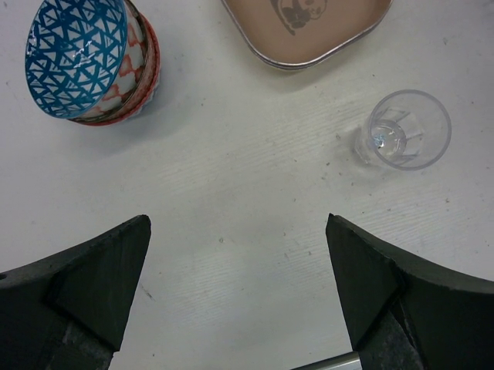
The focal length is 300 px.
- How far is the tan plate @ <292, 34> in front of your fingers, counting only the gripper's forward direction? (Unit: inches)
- About 9.3 in along the axis.
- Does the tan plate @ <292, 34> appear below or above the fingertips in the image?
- The tan plate @ <292, 34> appears above the fingertips in the image.
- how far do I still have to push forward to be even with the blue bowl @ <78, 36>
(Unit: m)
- Roughly 0.213 m ahead of the tips.
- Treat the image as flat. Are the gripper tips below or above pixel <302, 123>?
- The gripper tips appear below pixel <302, 123> in the image.
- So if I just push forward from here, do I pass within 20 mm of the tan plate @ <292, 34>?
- no
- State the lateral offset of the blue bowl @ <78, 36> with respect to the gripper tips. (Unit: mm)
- Should be 154 mm left.
